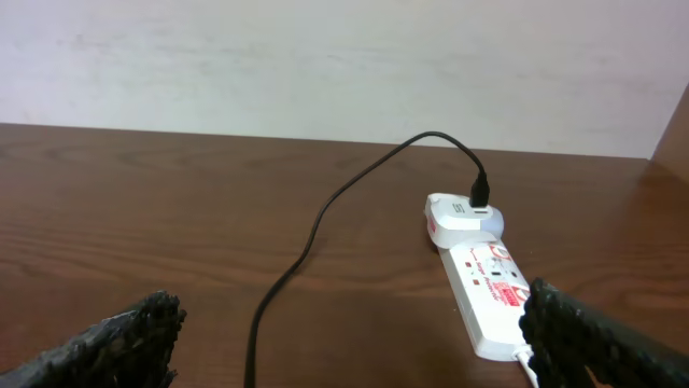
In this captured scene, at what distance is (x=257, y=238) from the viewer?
0.378 meters

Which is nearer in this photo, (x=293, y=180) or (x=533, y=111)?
(x=293, y=180)

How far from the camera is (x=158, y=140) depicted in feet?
1.907

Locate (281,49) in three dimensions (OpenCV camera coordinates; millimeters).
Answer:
(-94, -224, 546)

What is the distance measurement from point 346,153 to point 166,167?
271 mm

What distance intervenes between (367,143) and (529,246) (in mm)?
310

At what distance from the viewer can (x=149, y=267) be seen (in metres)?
0.335

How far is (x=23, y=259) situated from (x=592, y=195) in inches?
27.04

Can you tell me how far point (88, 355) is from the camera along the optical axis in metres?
0.067

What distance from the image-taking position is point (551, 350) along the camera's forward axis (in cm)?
8.1

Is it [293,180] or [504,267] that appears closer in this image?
[504,267]

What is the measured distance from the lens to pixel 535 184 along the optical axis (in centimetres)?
51.2

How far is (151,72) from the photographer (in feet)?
1.852

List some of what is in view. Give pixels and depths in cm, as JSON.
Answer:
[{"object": "socket", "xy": [484, 287], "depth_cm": 29.4}, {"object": "charger", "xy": [479, 192], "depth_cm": 34.7}]

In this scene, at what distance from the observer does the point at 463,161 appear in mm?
565

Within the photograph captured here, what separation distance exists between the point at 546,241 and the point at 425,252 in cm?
14.7

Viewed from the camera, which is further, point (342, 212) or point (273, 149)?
point (273, 149)

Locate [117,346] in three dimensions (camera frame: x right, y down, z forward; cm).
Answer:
(-4.7, 3.3, 7.3)
